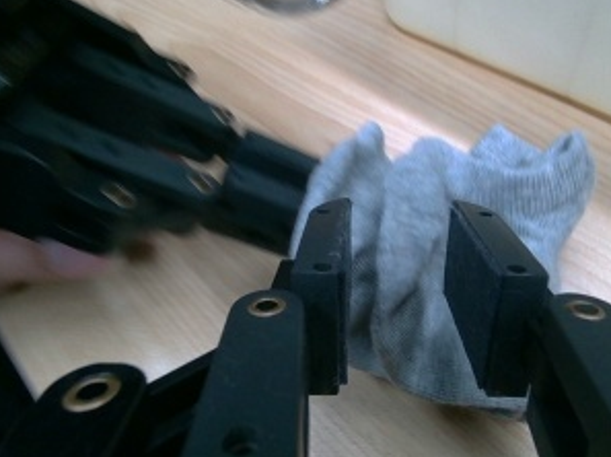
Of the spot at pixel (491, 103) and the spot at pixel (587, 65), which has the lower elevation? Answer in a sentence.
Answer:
It's the spot at pixel (491, 103).
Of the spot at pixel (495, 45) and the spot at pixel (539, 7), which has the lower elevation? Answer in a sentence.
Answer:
The spot at pixel (495, 45) is lower.
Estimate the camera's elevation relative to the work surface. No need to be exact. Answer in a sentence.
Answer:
The camera is at 6 in.
